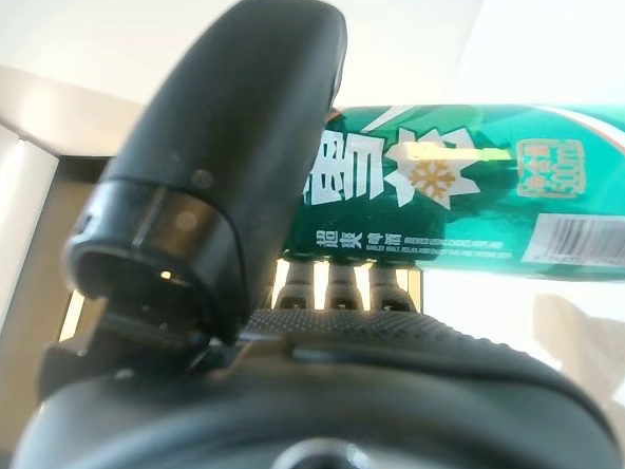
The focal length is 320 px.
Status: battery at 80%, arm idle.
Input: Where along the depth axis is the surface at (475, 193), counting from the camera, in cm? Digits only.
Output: 9.1
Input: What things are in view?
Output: I can see a green can, black gripper parts and a pale surface behind them.
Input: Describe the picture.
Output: A black robotic gripper is seen up close with a green can lying sideways by its finger, against a bright, pale background.
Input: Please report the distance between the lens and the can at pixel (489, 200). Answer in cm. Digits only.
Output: 9.2
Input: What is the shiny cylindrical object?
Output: It is a drink can with Chinese writing on it.
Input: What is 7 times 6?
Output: Seven times six is 42.
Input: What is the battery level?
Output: 80%.
